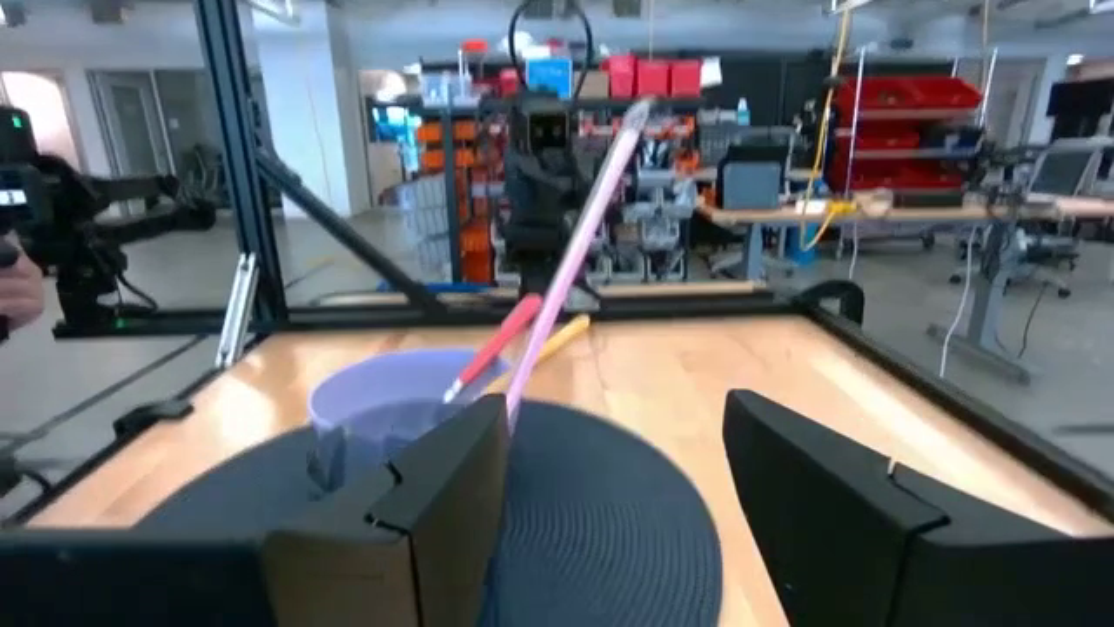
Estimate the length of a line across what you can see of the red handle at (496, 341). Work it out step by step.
Physical size ≈ 9.5 cm
Endpoints: (460, 381), (538, 296)
Apparent size = √((538 − 460)² + (381 − 296)²) = 115 px
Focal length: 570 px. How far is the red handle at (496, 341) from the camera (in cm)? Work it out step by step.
Depth = focal length × physical size / apparent size = 570 × 9.5 / 115 = 47.1 cm
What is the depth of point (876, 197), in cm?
240.6
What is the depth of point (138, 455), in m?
0.459
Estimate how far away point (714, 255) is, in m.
4.038
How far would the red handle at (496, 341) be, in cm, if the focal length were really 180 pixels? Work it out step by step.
Depth = focal length × physical size / apparent size = 180 × 9.5 / 115 = 14.9 cm
